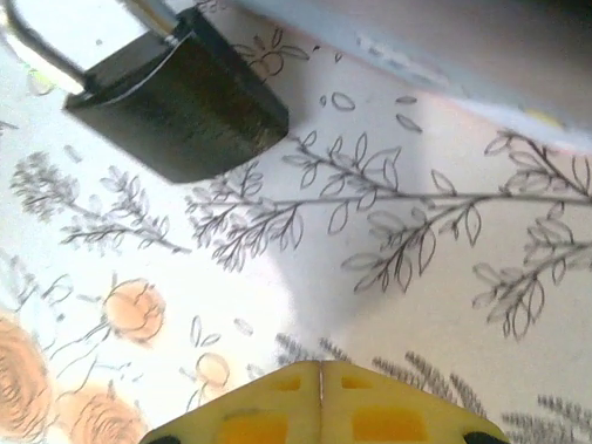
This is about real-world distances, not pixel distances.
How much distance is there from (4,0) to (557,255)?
9.9 cm

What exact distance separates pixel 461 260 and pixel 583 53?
0.042 metres

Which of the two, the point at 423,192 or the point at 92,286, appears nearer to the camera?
the point at 423,192

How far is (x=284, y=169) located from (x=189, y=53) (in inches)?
1.31

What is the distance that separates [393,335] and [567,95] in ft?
0.184

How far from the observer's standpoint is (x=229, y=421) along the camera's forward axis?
0.071 meters

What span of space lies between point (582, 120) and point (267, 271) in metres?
0.068

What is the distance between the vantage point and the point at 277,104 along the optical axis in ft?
0.292

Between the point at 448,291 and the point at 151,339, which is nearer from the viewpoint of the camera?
the point at 448,291

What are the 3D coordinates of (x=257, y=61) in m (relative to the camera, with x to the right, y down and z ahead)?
(-0.008, -0.035, 0.098)

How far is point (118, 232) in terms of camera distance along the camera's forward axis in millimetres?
118

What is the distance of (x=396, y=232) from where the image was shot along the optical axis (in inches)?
3.60

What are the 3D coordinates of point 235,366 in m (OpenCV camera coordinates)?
(-0.014, 0.034, 0.110)

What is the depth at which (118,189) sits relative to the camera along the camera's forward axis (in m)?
0.117

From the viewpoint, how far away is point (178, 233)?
0.111 meters

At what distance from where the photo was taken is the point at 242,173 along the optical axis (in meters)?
0.103

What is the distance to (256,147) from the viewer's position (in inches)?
3.52

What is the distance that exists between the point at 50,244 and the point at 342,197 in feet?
0.277

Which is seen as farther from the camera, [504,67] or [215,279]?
[215,279]

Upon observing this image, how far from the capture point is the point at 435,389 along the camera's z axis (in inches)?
3.64

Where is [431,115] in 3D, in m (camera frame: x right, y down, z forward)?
(0.026, -0.020, 0.086)
